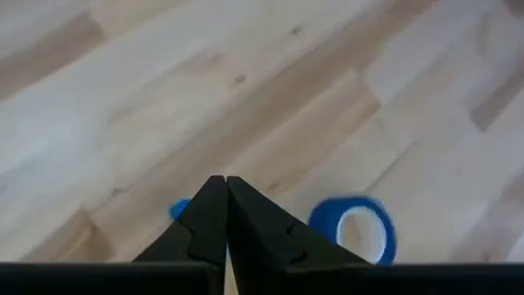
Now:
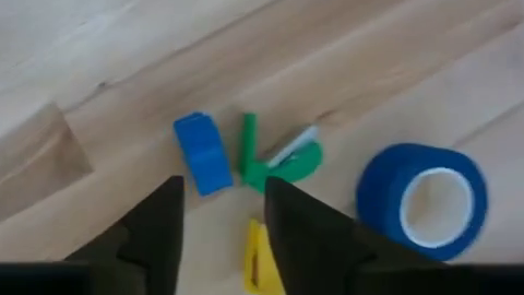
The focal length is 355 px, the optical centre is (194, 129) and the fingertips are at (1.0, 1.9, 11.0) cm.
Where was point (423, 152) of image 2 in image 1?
[341, 199]
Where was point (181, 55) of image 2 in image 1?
[167, 161]
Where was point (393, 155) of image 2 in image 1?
[325, 206]
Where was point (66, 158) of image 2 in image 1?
[95, 246]
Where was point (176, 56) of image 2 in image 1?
[163, 163]
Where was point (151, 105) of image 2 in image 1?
[151, 199]
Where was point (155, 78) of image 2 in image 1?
[152, 179]
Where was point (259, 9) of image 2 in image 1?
[212, 124]
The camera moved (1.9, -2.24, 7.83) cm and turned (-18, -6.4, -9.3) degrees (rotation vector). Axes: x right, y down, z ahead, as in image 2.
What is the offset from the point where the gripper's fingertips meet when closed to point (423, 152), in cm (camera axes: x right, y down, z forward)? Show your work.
Same point in image 1: (341, 199)
Lens distortion: small
Without the rotation = (341, 199) rotated by (18, 6.4, 9.3) degrees = (381, 114)
Shift in x = 381 - 423 = -42 px
Pixels from centre = 381 - 194 = 187 px
Depth = (focal length × move right - pixels from centre × move ahead) / shift = (355 × 1.9 - 187 × 7.83) / (-42) = (674.5 - 1464.21) / (-42) = -789.71 / (-42) = 18.8 cm
Right of the camera = (x - centre x) × depth / focal length = (423 - 194) × 18.8 / 355 = 12.1 cm
Down from the camera = (y - centre y) × depth / focal length = (152 - 129) × 18.8 / 355 = 1.2 cm
Offset = (right, down, depth) - fingertips = (12.1, 1.2, 18.8) - (1.0, 1.9, 11.0) = (11.1, -0.7, 7.8) cm
Would the fingertips close on that exact spot? no
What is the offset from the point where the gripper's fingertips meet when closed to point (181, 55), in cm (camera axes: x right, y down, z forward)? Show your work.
Same point in image 1: (167, 161)
Lens distortion: small
Without the rotation = (167, 161) rotated by (18, 6.4, 9.3) degrees = (211, 47)
Shift in x = 211 - 181 = 30 px
Pixels from centre = 211 - 194 = 17 px
Depth = (focal length × move right - pixels from centre × move ahead) / shift = (355 × 1.9 - 17 × 7.83) / 30 = (674.5 - 133.11) / 30 = 541.39 / 30 = 18.0 cm
Right of the camera = (x - centre x) × depth / focal length = (181 - 194) × 18.0 / 355 = -0.7 cm
Down from the camera = (y - centre y) × depth / focal length = (55 - 129) × 18.0 / 355 = -3.8 cm
Offset = (right, down, depth) - fingertips = (-0.7, -3.8, 18.0) - (1.0, 1.9, 11.0) = (-1.7, -5.7, 7.0) cm
Would the fingertips close on that exact spot? no
